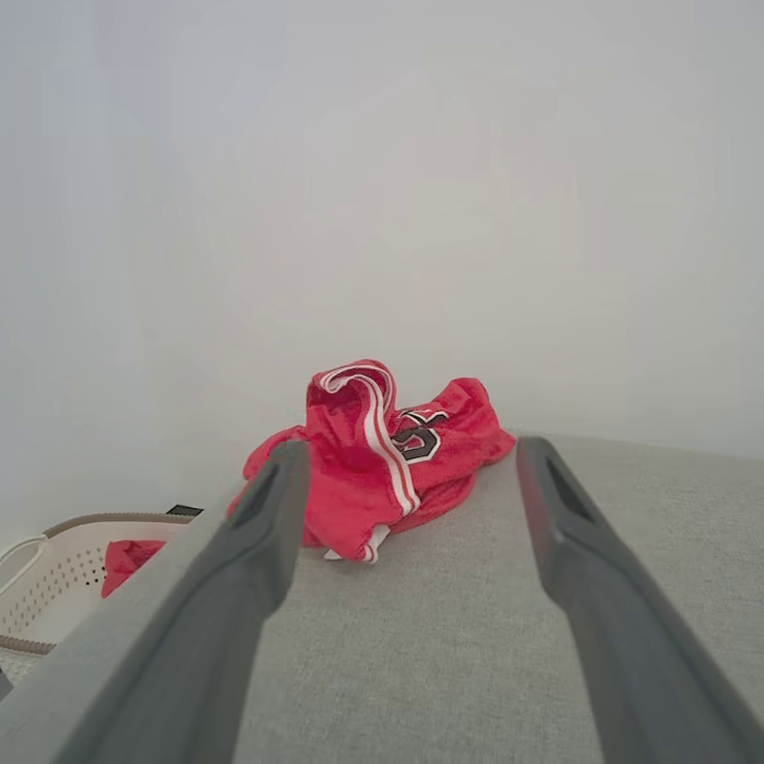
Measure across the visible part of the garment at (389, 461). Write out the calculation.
True span ≈ 13.8 cm
Edge pixels: (314, 375), (437, 516)
Apparent span = sqrt((437 - 314)^2 + (516 - 375)^2) = 187 px
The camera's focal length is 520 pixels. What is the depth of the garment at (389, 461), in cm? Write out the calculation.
Distance from the camera = focal length * true span / apparent span = 520 * 13.8 / 187 = 38.4 cm
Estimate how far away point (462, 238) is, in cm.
66.2
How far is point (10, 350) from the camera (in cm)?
65.0
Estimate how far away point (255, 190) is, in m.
0.710
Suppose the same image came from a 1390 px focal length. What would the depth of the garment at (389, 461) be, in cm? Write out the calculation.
Distance from the camera = focal length * true span / apparent span = 1390 * 13.8 / 187 = 102.6 cm
